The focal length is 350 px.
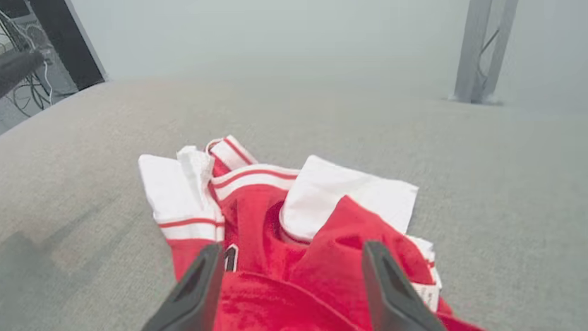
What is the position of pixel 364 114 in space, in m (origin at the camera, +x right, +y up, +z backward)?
(0.078, 0.056, -0.394)

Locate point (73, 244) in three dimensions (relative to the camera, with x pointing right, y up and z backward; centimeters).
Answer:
(-18.5, -6.6, -28.3)

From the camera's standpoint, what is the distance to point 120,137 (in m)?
0.415

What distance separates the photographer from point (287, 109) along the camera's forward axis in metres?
0.425

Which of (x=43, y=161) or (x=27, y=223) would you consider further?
(x=43, y=161)

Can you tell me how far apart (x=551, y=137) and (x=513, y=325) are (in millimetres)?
216

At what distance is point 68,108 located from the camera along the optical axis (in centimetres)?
53.7

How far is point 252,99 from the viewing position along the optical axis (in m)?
0.467

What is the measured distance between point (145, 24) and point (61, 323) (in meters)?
0.819

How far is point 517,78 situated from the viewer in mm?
624

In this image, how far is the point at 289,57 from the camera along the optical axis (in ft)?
2.546

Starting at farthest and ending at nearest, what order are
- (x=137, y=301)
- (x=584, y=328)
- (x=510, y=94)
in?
(x=510, y=94) → (x=137, y=301) → (x=584, y=328)

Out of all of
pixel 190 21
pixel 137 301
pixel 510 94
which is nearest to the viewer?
pixel 137 301

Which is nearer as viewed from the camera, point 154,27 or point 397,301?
point 397,301

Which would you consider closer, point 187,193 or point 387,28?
point 187,193

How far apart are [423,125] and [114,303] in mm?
317

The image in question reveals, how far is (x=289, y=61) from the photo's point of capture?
30.70 inches

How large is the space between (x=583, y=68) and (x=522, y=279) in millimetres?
540

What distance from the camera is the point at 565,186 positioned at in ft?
0.868

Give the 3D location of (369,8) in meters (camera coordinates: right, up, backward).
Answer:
(0.137, 0.282, -0.653)

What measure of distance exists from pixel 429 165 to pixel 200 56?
0.717 meters

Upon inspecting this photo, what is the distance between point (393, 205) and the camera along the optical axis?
0.796ft

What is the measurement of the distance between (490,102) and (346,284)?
63.1cm
